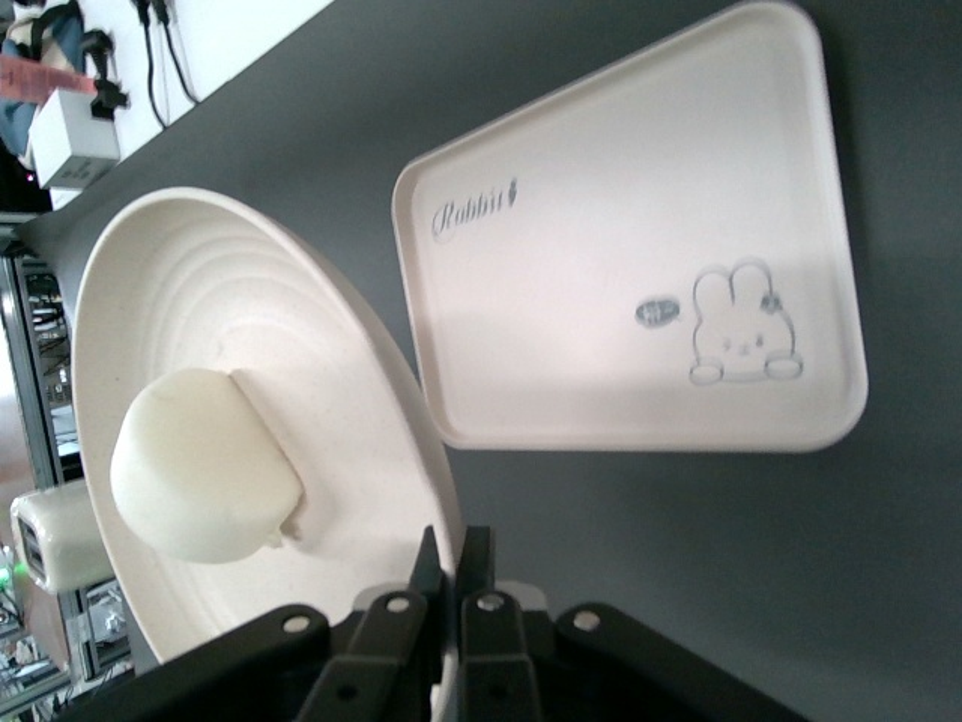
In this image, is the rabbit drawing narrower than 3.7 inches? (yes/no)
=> Yes
